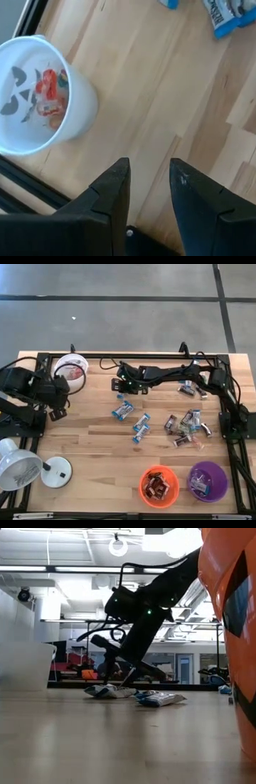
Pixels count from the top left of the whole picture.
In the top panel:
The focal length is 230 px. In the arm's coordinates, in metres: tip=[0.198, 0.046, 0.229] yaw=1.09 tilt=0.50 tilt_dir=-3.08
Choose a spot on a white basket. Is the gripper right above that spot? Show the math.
White basket: pixel (31, 96)
Going straight down, the gripper lands at: (183, 154)
Error right in the image ~ -0.242 m
Error up in the image ~ 0.096 m
Image right, in the arm's axes = (cos(yaw), sin(yaw)) = (cos(1.09), sin(1.09)) = (0.462, 0.887)
Image up, in the arm's axes = (-sin(yaw), cos(yaw)) = (-0.887, 0.462)
Move = error right * image right + error up * image up = -0.242 * (0.462, 0.887) + 0.096 * (-0.887, 0.462) = (-0.197, -0.170) m
New position = tip + move = (0.198, 0.046) + (-0.197, -0.170) = (0.001, -0.124) m
Distance to move = sqrt((-0.197)**2 + (-0.170)**2) = 0.260 m
Lined up (within 0.02 m)? 0.260 >= 0.02, so no
